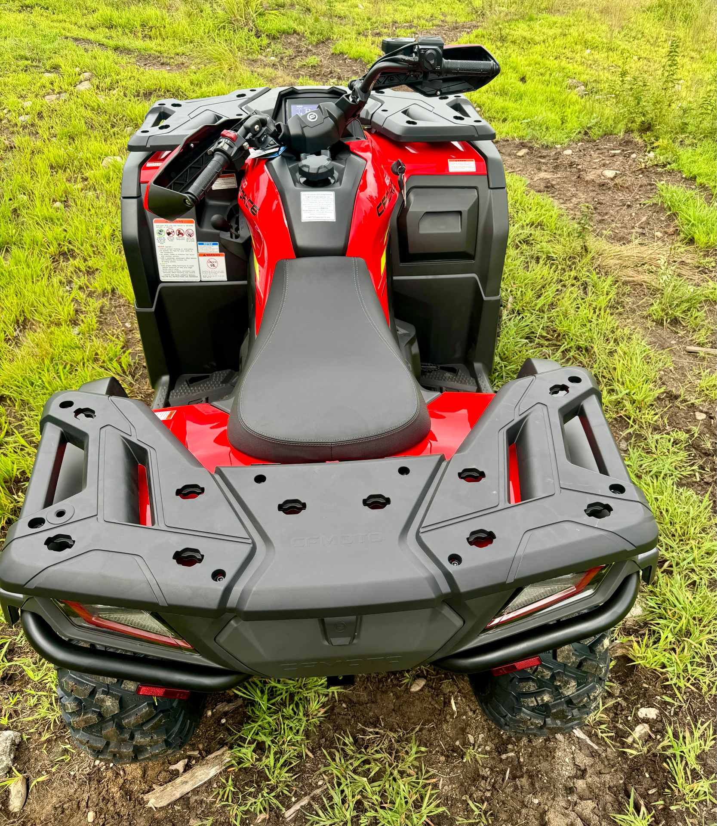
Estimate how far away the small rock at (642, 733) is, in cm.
194.7
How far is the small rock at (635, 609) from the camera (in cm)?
224.8
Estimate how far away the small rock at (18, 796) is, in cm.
178.9
